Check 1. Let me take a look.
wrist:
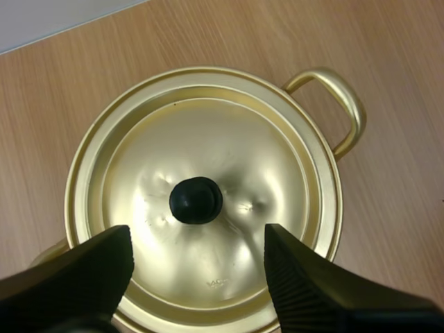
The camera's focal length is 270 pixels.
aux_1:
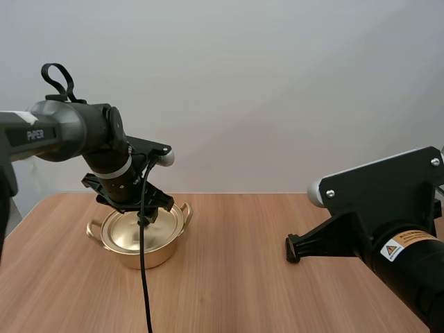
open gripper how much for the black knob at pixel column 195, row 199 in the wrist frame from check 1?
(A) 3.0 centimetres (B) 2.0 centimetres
(A)
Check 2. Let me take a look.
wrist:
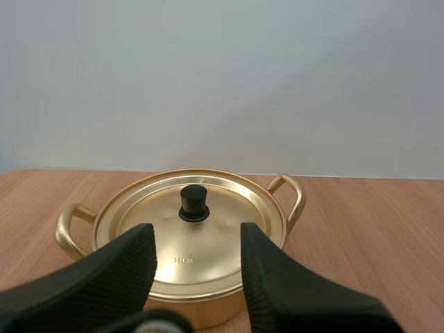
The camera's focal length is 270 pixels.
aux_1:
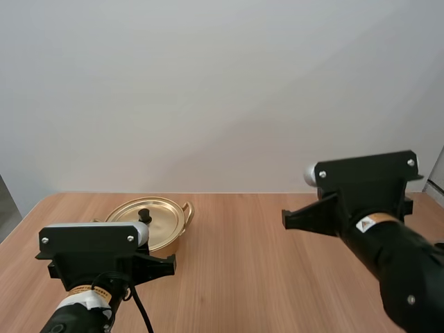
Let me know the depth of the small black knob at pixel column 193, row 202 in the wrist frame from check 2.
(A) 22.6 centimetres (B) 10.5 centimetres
(A)
